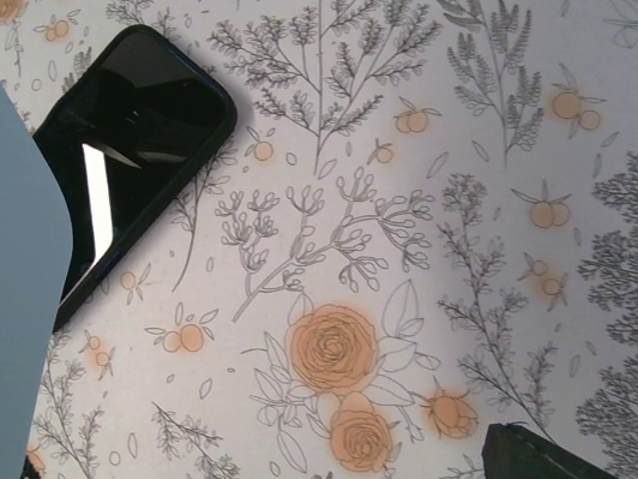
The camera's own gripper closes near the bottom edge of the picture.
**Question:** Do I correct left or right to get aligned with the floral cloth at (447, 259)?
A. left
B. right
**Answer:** B. right

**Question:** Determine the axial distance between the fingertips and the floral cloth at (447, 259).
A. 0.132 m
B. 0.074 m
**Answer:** A. 0.132 m

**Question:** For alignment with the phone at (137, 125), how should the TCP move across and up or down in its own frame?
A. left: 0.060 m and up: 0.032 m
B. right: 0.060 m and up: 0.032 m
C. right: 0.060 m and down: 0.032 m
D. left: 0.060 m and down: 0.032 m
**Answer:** A. left: 0.060 m and up: 0.032 m

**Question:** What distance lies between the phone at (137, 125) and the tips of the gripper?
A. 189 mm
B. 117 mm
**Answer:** A. 189 mm

